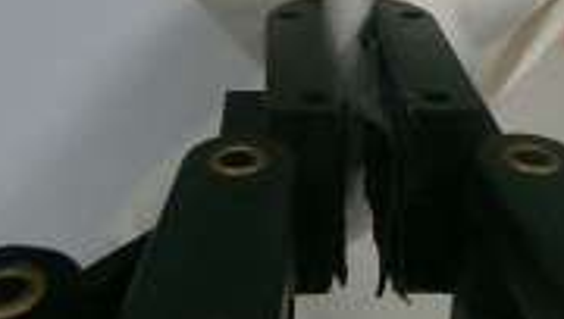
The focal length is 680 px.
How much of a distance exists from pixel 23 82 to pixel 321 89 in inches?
5.97

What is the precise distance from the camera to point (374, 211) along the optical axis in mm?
96

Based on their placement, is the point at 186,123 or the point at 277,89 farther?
the point at 186,123

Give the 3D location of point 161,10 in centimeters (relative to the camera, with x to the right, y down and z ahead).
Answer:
(-4.1, -5.1, 22.9)

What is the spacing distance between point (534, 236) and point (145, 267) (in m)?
0.036

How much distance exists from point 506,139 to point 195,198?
1.45 inches

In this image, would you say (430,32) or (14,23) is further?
(14,23)

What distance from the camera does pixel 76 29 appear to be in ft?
0.728

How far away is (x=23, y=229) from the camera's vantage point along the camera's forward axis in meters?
0.188

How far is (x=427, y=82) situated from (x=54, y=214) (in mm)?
135

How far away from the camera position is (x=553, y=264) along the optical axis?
0.200 ft

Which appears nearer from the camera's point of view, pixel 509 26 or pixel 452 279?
pixel 452 279

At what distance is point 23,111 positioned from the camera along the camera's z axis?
20.7 centimetres

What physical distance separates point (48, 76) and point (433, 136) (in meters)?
0.162

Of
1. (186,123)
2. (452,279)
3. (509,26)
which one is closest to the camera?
(452,279)

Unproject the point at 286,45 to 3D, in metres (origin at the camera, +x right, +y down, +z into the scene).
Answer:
(0.001, -0.017, 0.098)

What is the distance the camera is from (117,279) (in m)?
0.072

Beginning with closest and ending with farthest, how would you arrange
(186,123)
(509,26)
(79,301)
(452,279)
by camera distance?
(79,301) < (452,279) < (509,26) < (186,123)

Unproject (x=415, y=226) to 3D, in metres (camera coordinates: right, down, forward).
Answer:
(0.016, 0.008, 0.085)

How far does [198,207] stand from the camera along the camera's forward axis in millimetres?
70

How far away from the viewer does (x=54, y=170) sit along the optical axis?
198 mm

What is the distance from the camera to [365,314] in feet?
0.581
